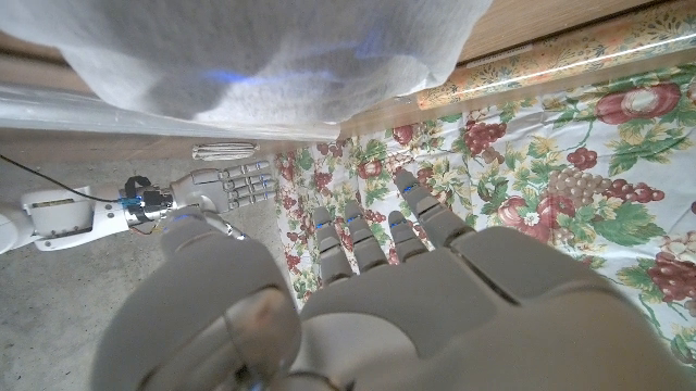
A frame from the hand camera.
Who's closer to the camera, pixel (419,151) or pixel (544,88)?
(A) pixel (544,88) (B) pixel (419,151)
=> (A) pixel (544,88)
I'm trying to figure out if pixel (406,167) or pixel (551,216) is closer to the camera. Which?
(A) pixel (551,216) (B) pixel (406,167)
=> (A) pixel (551,216)
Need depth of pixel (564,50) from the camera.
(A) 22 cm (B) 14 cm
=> (A) 22 cm
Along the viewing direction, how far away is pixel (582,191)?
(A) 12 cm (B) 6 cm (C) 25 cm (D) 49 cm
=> (D) 49 cm
